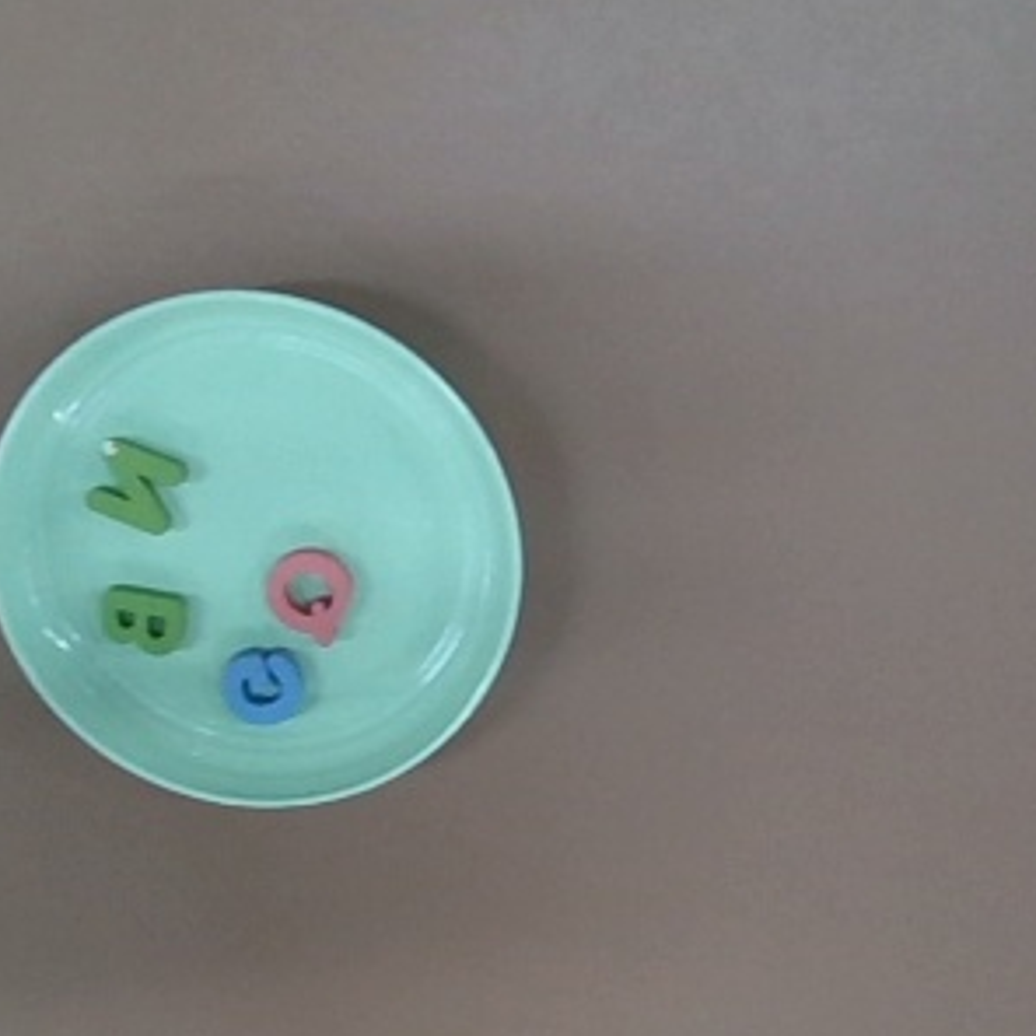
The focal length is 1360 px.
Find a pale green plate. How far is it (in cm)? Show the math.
Location: (320, 435)
Endpoints: (252, 292), (252, 803)
Size in pixels = 803 − 292 = 511 px
True size ≈ 19.7 cm
Depth = focal length × true size ÷ size in pixels = 1360 × 19.7 ÷ 511 = 52.4 cm
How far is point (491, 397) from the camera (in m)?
0.507
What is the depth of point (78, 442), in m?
0.505
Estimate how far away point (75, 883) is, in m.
0.576
